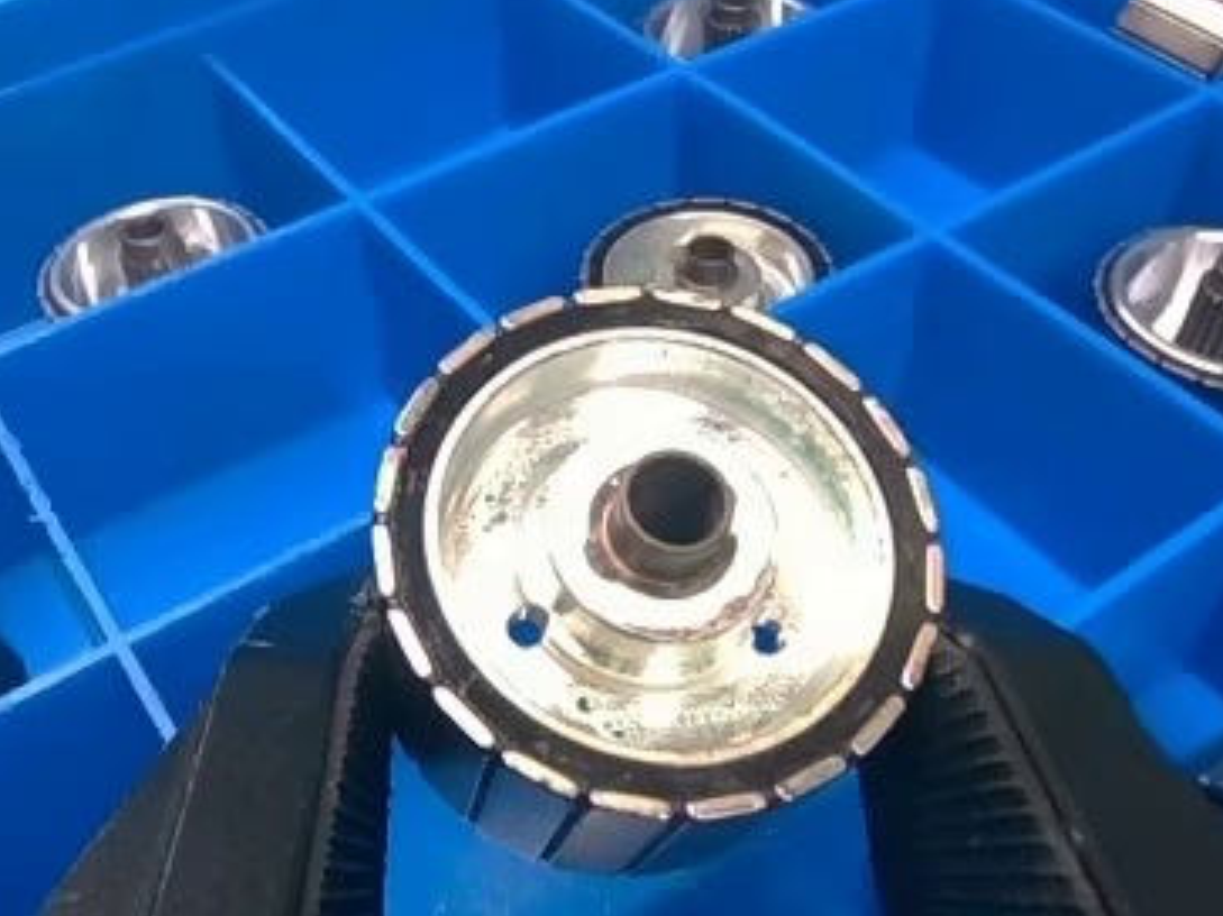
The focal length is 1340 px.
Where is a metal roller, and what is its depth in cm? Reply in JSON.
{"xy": [658, 550], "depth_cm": 8.3}
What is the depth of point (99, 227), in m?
0.18
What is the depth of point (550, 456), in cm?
9.0
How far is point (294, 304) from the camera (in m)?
0.17
